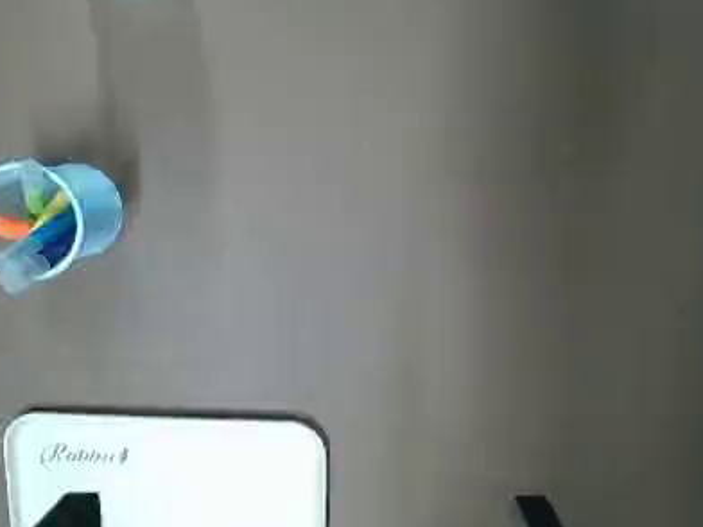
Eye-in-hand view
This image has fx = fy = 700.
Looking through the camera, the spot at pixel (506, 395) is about 64 centimetres away.
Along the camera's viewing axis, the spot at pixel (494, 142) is 60 centimetres out.
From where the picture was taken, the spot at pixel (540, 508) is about 13 centimetres away.
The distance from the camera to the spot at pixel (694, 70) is 58 centimetres.
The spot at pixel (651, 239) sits 61 centimetres from the camera.
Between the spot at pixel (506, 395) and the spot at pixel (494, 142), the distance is 23 centimetres.
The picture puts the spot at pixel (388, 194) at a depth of 61 centimetres.
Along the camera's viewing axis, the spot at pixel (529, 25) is 58 centimetres out.
